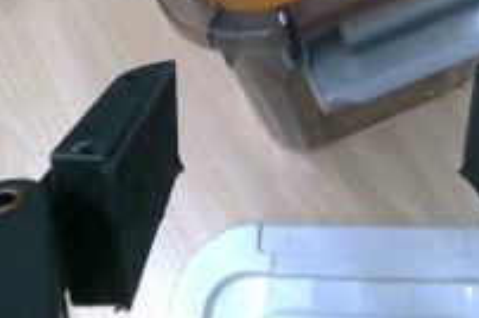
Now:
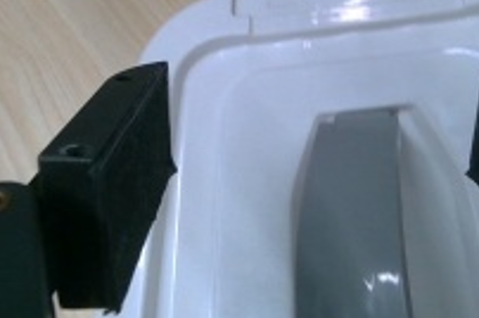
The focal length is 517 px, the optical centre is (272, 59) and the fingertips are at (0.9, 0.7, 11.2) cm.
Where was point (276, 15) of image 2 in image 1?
[295, 253]
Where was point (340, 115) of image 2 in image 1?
out of view
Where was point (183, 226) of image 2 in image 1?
out of view
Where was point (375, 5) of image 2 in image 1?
[381, 258]
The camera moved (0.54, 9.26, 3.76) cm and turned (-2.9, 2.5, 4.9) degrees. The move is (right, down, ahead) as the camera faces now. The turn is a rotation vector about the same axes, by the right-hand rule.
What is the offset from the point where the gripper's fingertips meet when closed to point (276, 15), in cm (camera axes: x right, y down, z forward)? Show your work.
Match in image 1: (295, 253)
Lens distortion: small
With the camera's turn undone = (295, 253) rotated by (2.9, -2.5, -4.9) degrees = (287, 222)
Shift in y = 222 − 15 = 207 px
Pixels from centre = 222 − 59 = 163 px
Depth = (focal length × move down − pixels from centre × move ahead) ÷ shift = (517 × 9.26 − 163 × 3.76) ÷ 207 = (4787.42 − 612.88) ÷ 207 = 4174.54 ÷ 207 = 20.2 cm
Right of the camera = (x − centre x) × depth ÷ focal length = (276 − 272) × 20.2 ÷ 517 = 0.2 cm
Down from the camera = (y − centre y) × depth ÷ focal length = (15 − 59) × 20.2 ÷ 517 = -1.7 cm
From the fingertips = (right, down, depth) − fingertips = (0.2, -1.7, 20.2) − (0.9, 0.7, 11.2) = (-0.7, -2.4, 9.0) cm
Between the fingers? no
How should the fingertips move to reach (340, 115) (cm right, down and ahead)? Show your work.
Match in image 1: out of view, so can't triangulate
Depth by eye ≈ 16.4 cm
Right of the camera = (x − centre x) × depth ÷ focal length = (340 − 272) × 16.4 ÷ 517 = 2.2 cm
Down from the camera = (y − centre y) × depth ÷ focal length = (115 − 59) × 16.4 ÷ 517 = 1.8 cm
From the fingertips = (right, down, depth) − fingertips = (2.2, 1.8, 16.4) − (0.9, 0.7, 11.2) = (1.3, 1.1, 5.2) cm
Between the fingers? no
